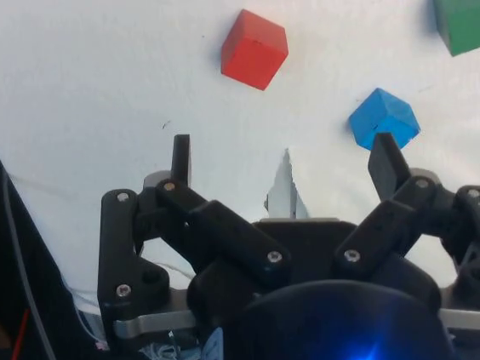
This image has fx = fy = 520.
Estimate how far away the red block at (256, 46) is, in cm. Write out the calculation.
Real size ≈ 6.6 cm
Edge pixels: (240, 81), (268, 21)
Size in pixels = √((268 − 240)² + (81 − 21)²) = 66 px
Distance = focal length × real size / size in pixels = 520 × 6.6 / 66 = 52.0 cm
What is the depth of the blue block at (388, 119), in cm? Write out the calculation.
Real size ≈ 7.4 cm
Edge pixels: (361, 146), (406, 102)
Size in pixels = √((406 − 361)² + (146 − 102)²) = 63 px
Distance = focal length × real size / size in pixels = 520 × 7.4 / 63 = 61.1 cm
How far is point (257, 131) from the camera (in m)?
0.636
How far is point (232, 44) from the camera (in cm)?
51.3
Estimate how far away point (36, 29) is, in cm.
54.1
